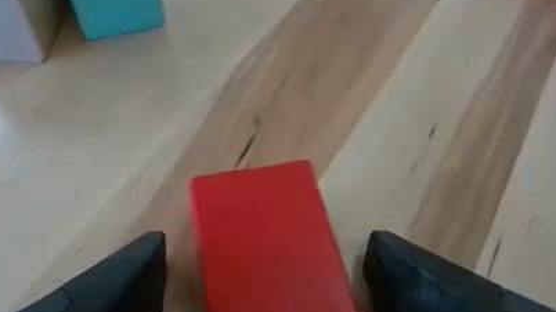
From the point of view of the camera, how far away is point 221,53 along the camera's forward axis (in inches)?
6.04

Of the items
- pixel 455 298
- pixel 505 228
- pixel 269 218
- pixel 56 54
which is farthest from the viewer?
pixel 56 54

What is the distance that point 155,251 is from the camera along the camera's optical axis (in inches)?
3.55

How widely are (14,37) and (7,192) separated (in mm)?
53

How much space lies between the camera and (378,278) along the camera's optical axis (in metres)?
0.102

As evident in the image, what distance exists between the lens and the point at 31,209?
0.371 feet

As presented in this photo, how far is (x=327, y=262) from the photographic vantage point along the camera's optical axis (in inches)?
3.68

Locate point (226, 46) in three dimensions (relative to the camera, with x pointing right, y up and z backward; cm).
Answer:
(-1.8, 3.8, -15.6)

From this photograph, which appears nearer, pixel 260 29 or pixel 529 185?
pixel 529 185

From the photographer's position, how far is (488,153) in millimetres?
139

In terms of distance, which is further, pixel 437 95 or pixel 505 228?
pixel 437 95

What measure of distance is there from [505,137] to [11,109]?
151 millimetres

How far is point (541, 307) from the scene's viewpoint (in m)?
0.073

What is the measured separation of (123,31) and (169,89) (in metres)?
0.031

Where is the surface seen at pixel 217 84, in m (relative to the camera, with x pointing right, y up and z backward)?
(-0.020, 0.023, -0.145)

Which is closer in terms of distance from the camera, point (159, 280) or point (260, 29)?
point (159, 280)

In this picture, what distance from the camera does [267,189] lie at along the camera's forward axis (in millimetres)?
103

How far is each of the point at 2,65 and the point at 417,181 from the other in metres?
0.136

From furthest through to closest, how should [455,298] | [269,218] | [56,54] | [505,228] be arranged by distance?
[56,54], [505,228], [269,218], [455,298]

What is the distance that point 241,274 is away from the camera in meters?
0.091

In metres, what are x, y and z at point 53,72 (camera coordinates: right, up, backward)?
(-0.074, 0.028, -0.141)

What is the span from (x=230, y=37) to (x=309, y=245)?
90mm

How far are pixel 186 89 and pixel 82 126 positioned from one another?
3.4 cm
